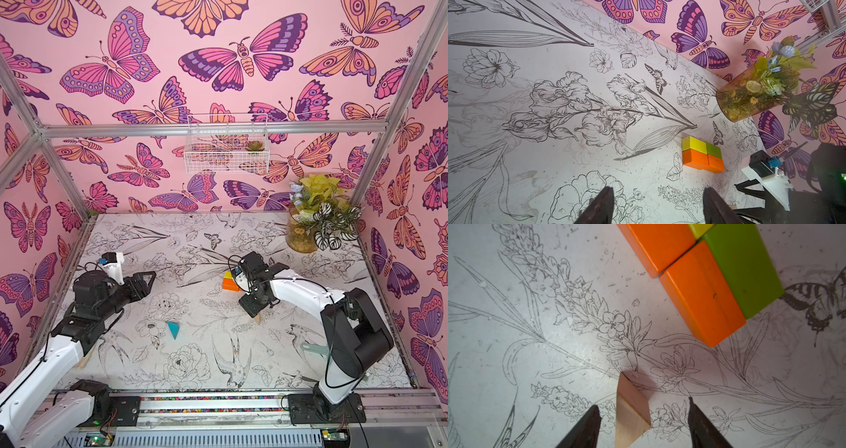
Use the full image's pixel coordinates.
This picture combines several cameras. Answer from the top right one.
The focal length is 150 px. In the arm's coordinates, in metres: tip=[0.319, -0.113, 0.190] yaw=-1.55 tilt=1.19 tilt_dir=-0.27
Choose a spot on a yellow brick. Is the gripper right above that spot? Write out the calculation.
Yellow brick: pixel (693, 143)
Where the gripper would land: (583, 214)
Offset right in the image ≈ 0.207 m
Offset up in the image ≈ 0.140 m
Image right, in the arm's axes = (cos(yaw), sin(yaw)) = (cos(-1.55), sin(-1.55)) = (0.021, -1.000)
Image up, in the arm's axes = (-sin(yaw), cos(yaw)) = (1.000, 0.021)
Move = offset right × image right + offset up × image up = 0.207 × (0.021, -1.000) + 0.140 × (1.000, 0.021) = (0.144, -0.204) m
Target = tip + move = (0.319, -0.113) + (0.144, -0.204) = (0.463, -0.317) m
Distance to move = √(0.144² + (-0.204)²) = 0.250 m
Lined up (within 0.02 m)? 0.250 ≥ 0.02, so no
